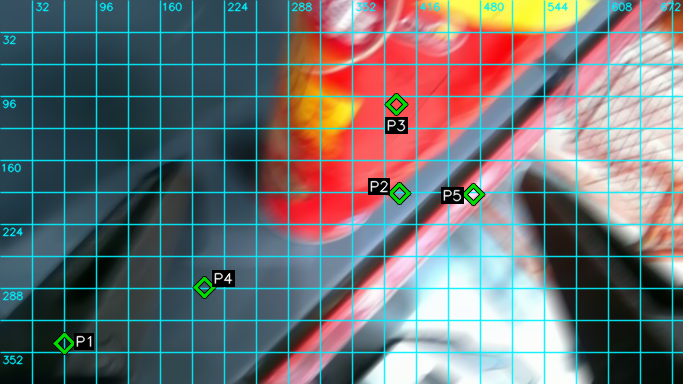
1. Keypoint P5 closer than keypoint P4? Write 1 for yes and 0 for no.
0
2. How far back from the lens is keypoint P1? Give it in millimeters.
65 mm
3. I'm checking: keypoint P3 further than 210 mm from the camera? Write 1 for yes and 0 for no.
0
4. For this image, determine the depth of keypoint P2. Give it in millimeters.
255 mm
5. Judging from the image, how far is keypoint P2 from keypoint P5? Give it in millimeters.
55 mm
